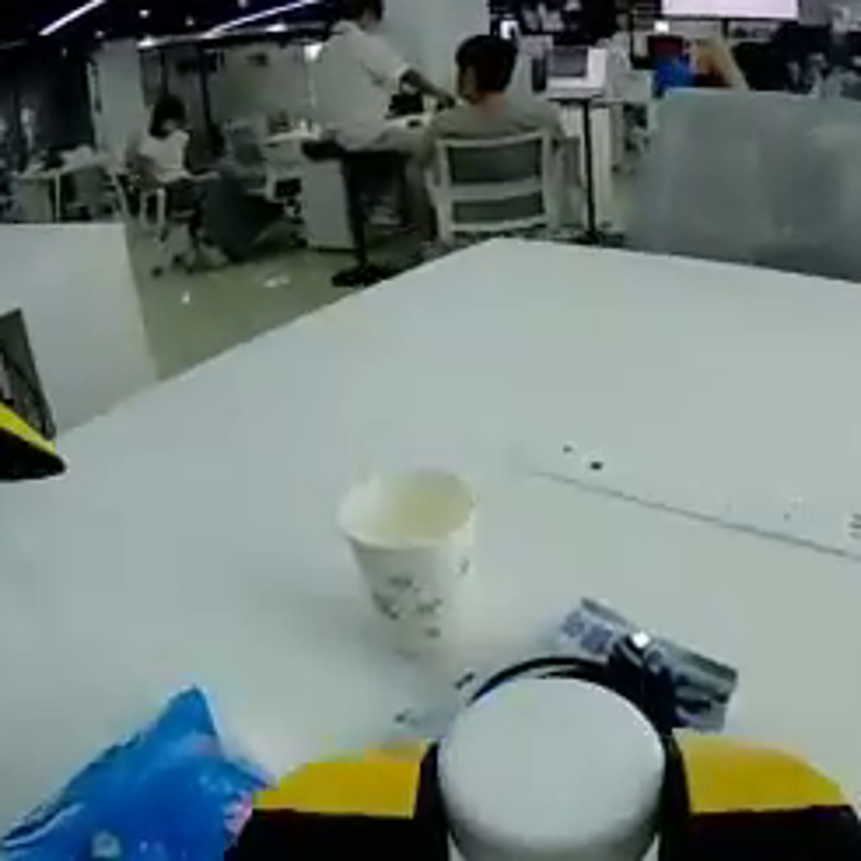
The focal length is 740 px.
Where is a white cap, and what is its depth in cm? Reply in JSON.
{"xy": [551, 768], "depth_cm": 9.6}
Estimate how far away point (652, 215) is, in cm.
124.2
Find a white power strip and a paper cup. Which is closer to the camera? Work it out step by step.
White power strip: pixel (852, 530), depth ≈ 47.5 cm
Paper cup: pixel (411, 523), depth ≈ 39.9 cm
Comparison: 39.9 < 47.5
Answer: paper cup
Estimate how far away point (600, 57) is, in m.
3.54
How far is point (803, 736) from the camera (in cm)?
32.8
